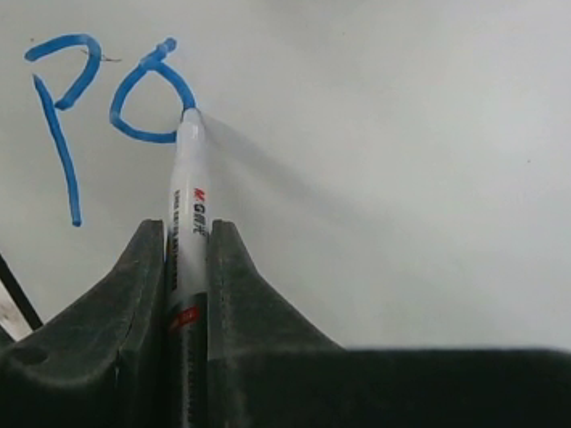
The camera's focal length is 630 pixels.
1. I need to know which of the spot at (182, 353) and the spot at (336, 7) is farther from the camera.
the spot at (336, 7)
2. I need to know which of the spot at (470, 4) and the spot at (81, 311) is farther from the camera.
the spot at (470, 4)
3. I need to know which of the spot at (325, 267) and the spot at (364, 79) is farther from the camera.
the spot at (325, 267)
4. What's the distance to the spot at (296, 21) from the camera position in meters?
approximately 0.160 metres
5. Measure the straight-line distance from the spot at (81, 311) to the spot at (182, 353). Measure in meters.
approximately 0.019 metres
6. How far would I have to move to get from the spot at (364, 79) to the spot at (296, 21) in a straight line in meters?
approximately 0.025 metres
